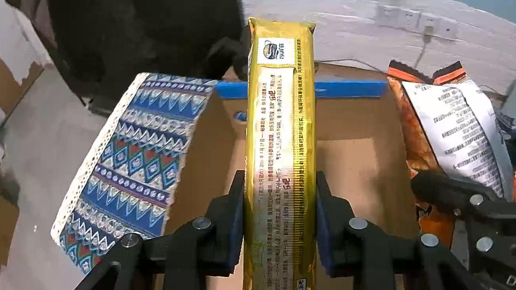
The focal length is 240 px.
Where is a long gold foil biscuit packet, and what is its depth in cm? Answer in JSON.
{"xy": [281, 164], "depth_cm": 10.2}
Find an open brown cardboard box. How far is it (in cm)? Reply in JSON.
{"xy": [358, 125], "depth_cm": 33.1}
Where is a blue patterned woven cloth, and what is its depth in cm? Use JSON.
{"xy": [137, 159], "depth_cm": 35.1}
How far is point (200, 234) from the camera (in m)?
0.070
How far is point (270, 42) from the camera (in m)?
0.123
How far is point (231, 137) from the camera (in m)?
0.355
